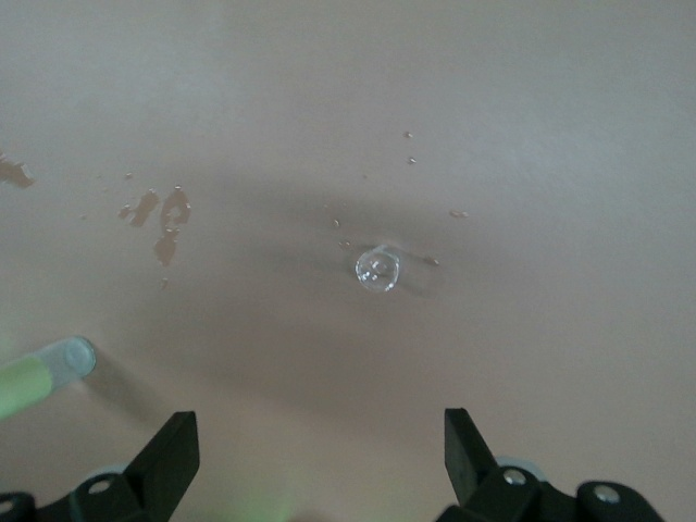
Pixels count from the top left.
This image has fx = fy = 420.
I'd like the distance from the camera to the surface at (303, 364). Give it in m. 0.618 meters
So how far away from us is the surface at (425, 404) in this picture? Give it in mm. 583 millimeters
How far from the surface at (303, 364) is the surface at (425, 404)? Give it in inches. 7.2 inches
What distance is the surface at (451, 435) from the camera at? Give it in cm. 14.5 centimeters
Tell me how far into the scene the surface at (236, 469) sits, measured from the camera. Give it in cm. 68.9 centimeters
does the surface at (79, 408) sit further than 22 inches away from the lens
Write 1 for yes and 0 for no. 1
